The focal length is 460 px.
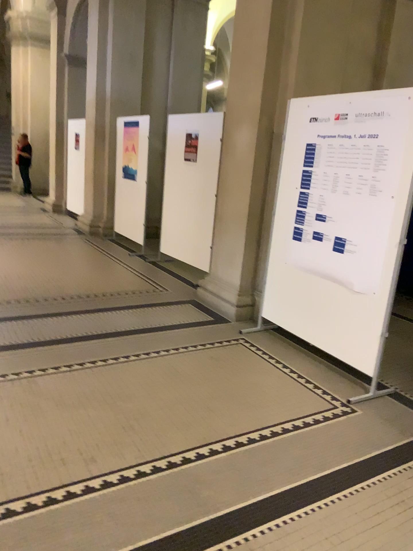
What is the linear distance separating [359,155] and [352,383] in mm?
1538

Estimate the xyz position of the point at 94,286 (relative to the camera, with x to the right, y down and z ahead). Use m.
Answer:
(-1.14, 0.17, 4.68)

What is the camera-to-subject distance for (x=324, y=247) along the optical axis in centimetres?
327

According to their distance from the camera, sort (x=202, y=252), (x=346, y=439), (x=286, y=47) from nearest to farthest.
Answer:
(x=346, y=439)
(x=286, y=47)
(x=202, y=252)

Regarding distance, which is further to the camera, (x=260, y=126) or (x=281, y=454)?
(x=260, y=126)

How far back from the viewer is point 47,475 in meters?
1.98

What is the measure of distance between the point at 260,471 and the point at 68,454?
91 centimetres

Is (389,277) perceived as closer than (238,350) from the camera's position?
Yes

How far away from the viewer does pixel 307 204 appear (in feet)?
11.2

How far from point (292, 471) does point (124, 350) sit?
1.55 m

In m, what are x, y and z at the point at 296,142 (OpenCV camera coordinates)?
(0.69, -0.97, 3.46)

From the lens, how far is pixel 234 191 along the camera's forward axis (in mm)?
4180

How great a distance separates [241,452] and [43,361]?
1.46 meters

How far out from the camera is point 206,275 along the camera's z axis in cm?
470

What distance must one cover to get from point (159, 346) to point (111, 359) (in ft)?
1.37

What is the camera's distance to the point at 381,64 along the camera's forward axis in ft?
14.3

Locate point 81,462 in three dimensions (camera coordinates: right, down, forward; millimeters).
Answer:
(-568, 885, 2090)

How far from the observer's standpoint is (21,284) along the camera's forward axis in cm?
446

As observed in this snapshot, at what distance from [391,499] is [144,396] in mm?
1407

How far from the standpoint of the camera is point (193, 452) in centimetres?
226

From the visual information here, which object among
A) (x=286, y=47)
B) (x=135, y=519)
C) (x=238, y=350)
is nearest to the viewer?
(x=135, y=519)

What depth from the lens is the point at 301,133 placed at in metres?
3.43

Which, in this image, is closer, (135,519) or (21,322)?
(135,519)
